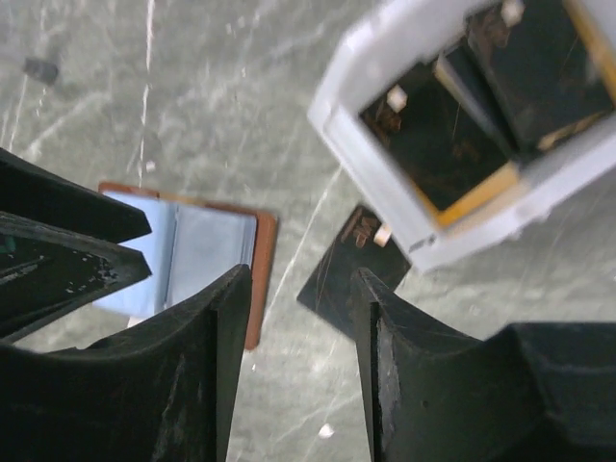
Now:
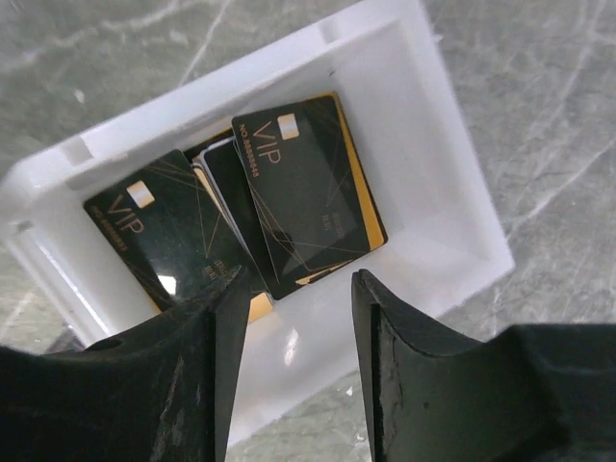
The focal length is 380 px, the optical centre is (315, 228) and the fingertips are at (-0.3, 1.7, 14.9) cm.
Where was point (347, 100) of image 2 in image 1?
out of view
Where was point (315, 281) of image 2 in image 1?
[558, 145]
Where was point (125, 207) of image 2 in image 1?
[386, 115]
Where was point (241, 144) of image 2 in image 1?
[474, 38]
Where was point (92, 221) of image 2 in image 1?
[367, 125]
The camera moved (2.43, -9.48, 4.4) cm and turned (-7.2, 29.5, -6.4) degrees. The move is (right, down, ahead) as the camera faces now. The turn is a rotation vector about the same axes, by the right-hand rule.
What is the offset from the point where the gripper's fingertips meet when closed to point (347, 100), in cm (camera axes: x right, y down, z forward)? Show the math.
Match in image 1: out of view, so can't triangulate
Depth by eye ≈ 20.1 cm
Right of the camera = (x - centre x) * depth / focal length = (347 - 315) * 20.1 / 380 = 1.7 cm
Down from the camera = (y - centre y) * depth / focal length = (100 - 228) * 20.1 / 380 = -6.8 cm
From the fingertips = (right, down, depth) - fingertips = (1.7, -6.8, 20.1) - (-0.3, 1.7, 14.9) = (2.0, -8.5, 5.2) cm
Would the fingertips close on that exact spot? no
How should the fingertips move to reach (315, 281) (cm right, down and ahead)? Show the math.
Match in image 1: (558, 145)
Lens distortion: small
With the camera's turn undone = (558, 145) rotated by (7.2, -29.5, 6.4) degrees = (348, 125)
Disparity in y = 125 - 281 = -156 px
Pixels from centre = 125 - 228 = -103 px
Depth = (focal length * move down - pixels from centre * move ahead) / disparity = (380 * (-9.48) - (-103) * 4.4) / (-156) = (-3602.4 - (-453.2)) / (-156) = -3149.2 / (-156) = 20.2 cm
Right of the camera = (x - centre x) * depth / focal length = (315 - 315) * 20.2 / 380 = 0.0 cm
Down from the camera = (y - centre y) * depth / focal length = (281 - 228) * 20.2 / 380 = 2.8 cm
From the fingertips = (right, down, depth) - fingertips = (0.0, 2.8, 20.2) - (-0.3, 1.7, 14.9) = (0.3, 1.1, 5.3) cm
Would the fingertips close on that exact spot? no
